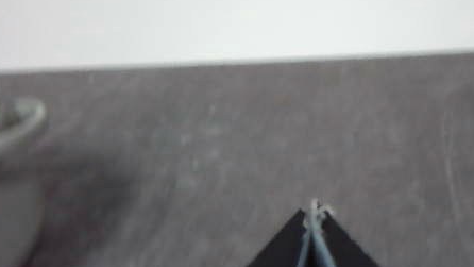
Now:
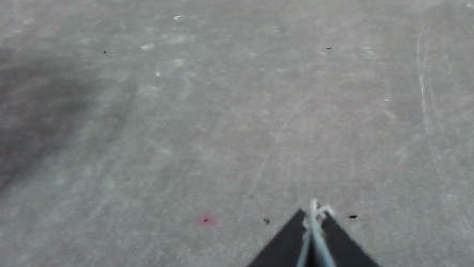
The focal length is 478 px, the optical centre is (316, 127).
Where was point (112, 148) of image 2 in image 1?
[153, 240]
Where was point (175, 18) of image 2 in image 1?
[211, 110]
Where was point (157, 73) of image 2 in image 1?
[195, 164]
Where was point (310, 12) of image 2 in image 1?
[337, 100]
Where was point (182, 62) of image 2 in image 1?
[218, 153]
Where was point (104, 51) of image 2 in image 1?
[146, 145]
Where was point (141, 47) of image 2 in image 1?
[180, 139]
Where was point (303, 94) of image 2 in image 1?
[333, 181]
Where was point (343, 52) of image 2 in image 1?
[370, 139]
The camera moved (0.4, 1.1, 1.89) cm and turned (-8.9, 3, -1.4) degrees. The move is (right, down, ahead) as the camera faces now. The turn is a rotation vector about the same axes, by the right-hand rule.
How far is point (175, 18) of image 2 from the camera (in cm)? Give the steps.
In image 1: (211, 110)
Lens distortion: small
With the camera's turn undone = (211, 110) rotated by (8.9, -3, 1.4) degrees = (184, 31)
Shift in y = 31 - 18 = 13 px
Pixels from centre = 31 - 127 = -96 px
Depth = (focal length × move down - pixels from centre × move ahead) / shift = (478 × 1.1 - (-96) × 1.89) / 13 = (525.8 - (-181.44)) / 13 = 707.24 / 13 = 54.4 cm
